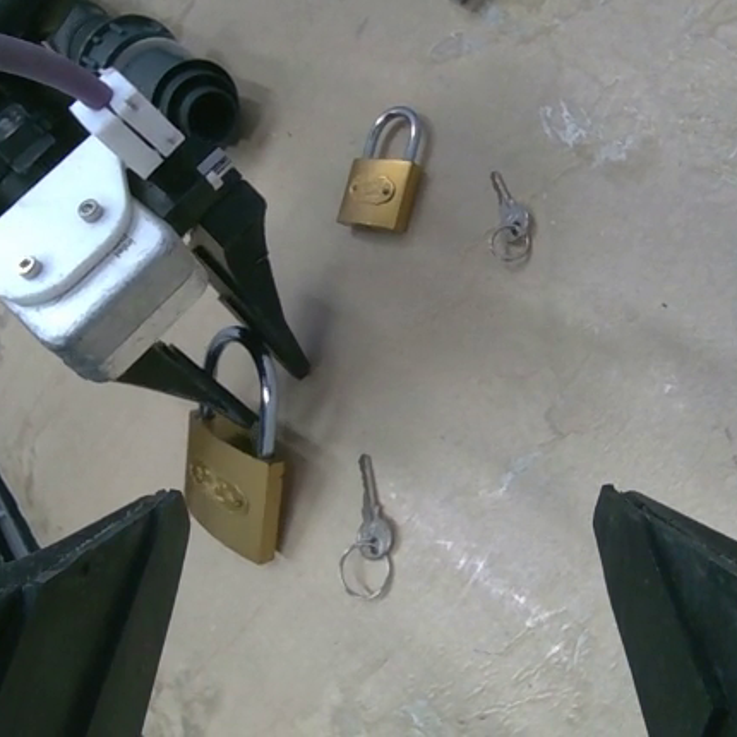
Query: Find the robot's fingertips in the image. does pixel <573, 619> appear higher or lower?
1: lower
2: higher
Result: 1
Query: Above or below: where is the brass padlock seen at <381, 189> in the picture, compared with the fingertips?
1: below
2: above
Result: 2
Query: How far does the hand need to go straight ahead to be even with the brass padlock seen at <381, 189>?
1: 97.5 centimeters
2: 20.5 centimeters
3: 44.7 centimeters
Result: 2
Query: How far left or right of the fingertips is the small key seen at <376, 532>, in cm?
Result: 0.7 centimeters to the left
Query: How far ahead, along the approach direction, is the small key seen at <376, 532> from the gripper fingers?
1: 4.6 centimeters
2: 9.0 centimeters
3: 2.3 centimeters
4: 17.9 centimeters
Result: 2
